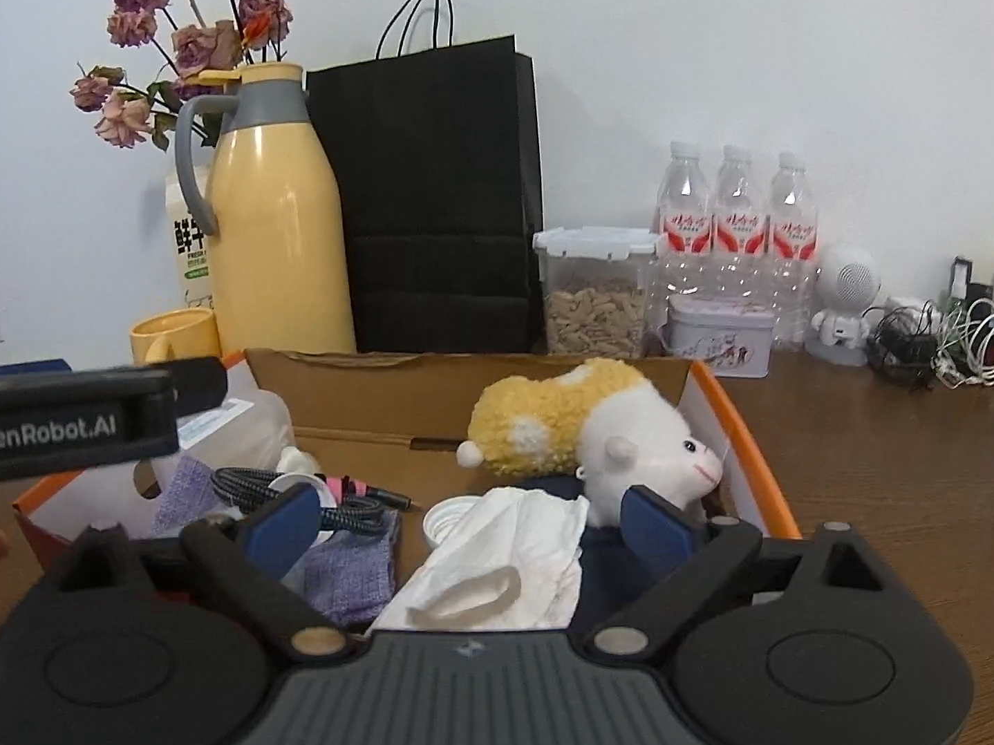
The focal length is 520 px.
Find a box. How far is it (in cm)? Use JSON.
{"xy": [596, 271], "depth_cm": 45.7}
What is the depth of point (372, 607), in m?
0.194
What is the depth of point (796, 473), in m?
0.296
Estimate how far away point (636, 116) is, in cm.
50.7
